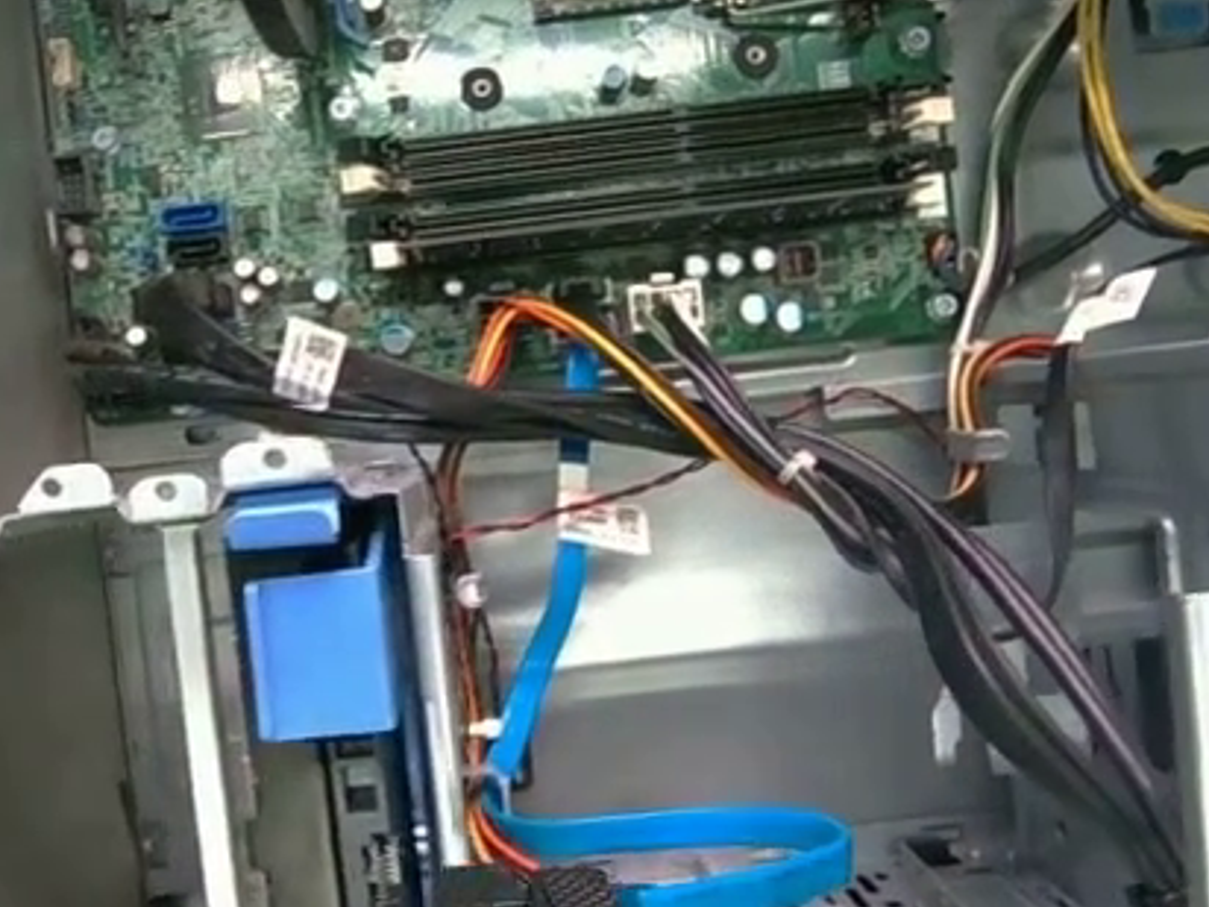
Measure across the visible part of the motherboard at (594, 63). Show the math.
Physical size ≈ 24.6 cm
Edges: (45, 63), (943, 63)
Size in pixels = 943 − 45 = 898 px
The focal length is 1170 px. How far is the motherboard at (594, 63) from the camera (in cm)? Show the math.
Depth = focal length × physical size ÷ size in pixels = 1170 × 24.6 ÷ 898 = 32.1 cm
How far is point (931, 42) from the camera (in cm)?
31.5
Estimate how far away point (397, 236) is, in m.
0.307
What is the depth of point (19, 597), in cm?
27.0
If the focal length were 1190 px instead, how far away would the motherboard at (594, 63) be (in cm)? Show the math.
Depth = focal length × physical size ÷ size in pixels = 1190 × 24.6 ÷ 898 = 32.6 cm
